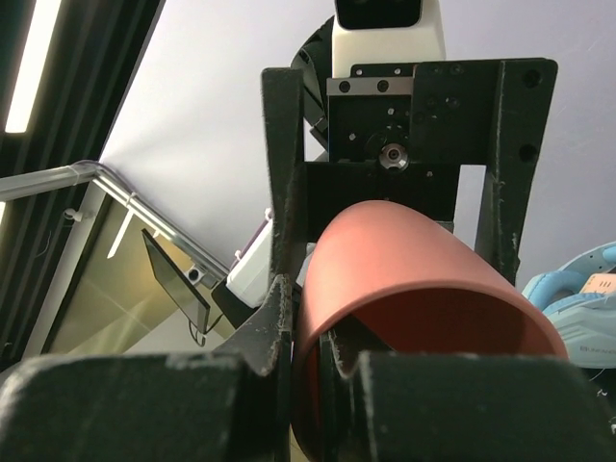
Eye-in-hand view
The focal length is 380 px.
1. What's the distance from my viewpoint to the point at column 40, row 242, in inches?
About 106.9 in
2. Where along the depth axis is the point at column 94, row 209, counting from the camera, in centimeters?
About 278.1 cm
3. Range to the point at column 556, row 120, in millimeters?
About 602 mm
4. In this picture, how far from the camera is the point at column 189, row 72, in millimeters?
About 751 mm
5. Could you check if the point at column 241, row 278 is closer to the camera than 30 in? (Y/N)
Y
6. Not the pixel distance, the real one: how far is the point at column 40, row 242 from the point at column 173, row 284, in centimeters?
About 251.8 cm
